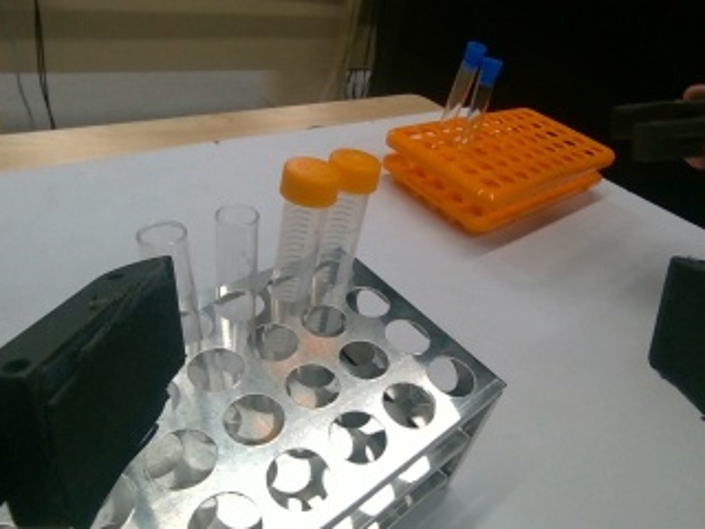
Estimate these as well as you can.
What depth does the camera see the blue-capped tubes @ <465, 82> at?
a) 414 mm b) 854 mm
a) 414 mm
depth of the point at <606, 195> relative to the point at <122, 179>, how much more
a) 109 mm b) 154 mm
b) 154 mm
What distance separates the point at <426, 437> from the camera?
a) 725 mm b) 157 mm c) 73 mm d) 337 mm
b) 157 mm
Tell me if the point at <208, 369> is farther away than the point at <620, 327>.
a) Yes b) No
b) No
